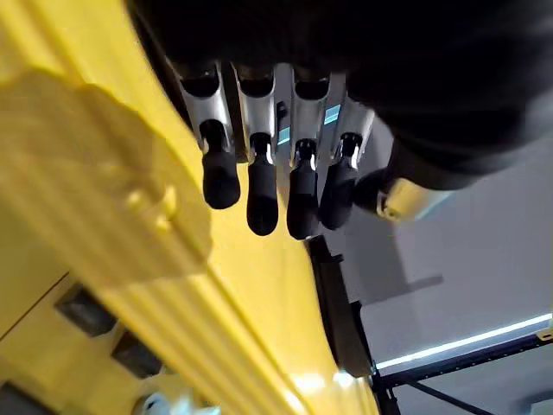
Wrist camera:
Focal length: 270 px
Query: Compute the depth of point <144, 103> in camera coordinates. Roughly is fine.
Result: 12 cm.
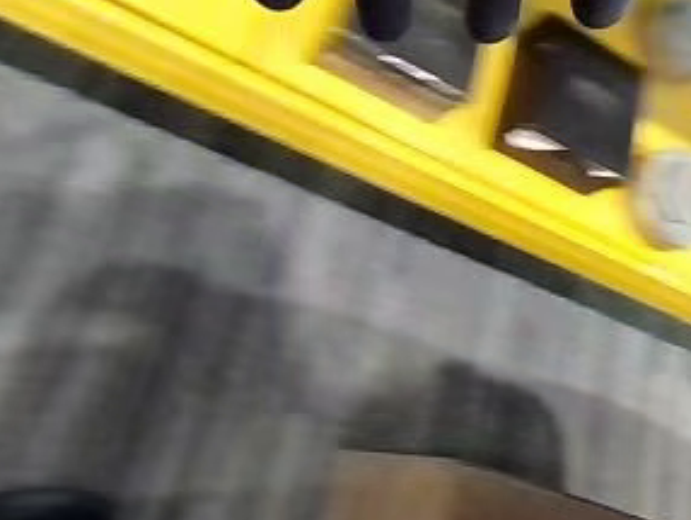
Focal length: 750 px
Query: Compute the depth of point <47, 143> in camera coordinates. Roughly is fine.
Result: 60 cm.
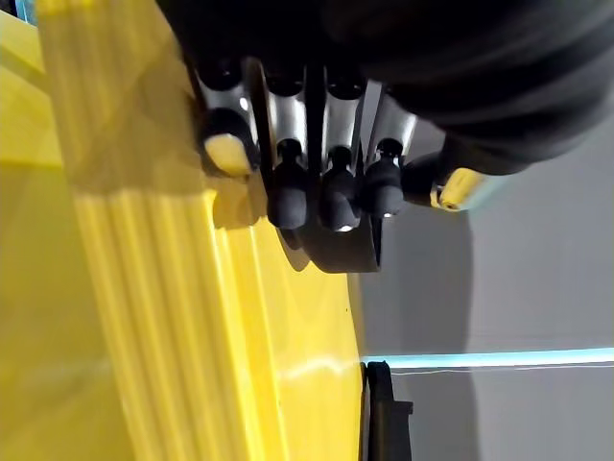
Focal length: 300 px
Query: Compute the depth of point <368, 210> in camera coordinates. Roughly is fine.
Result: 10 cm.
